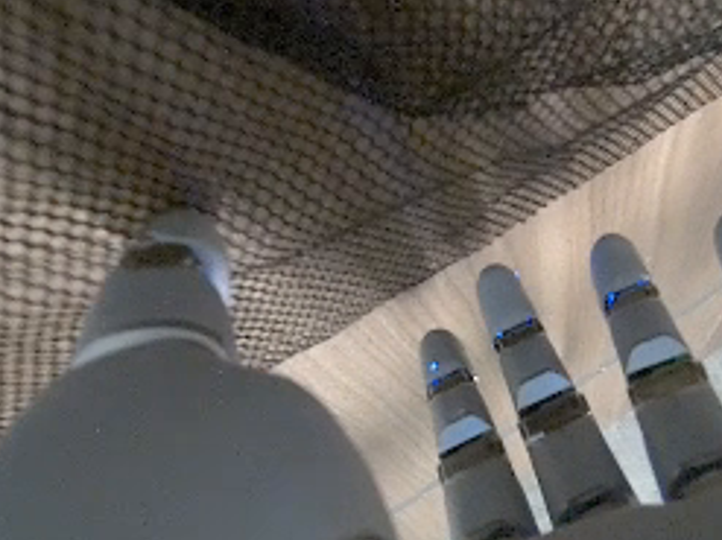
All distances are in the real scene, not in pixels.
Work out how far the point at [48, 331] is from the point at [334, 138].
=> 0.075 metres
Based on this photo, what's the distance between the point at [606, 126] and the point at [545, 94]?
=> 0.036 metres
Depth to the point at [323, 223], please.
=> 0.173 metres
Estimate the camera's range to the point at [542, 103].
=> 0.177 metres
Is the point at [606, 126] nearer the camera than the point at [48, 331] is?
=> no
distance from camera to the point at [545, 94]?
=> 0.175 metres
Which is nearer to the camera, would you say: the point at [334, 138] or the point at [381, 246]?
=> the point at [334, 138]
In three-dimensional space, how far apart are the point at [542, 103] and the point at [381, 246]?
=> 0.058 metres
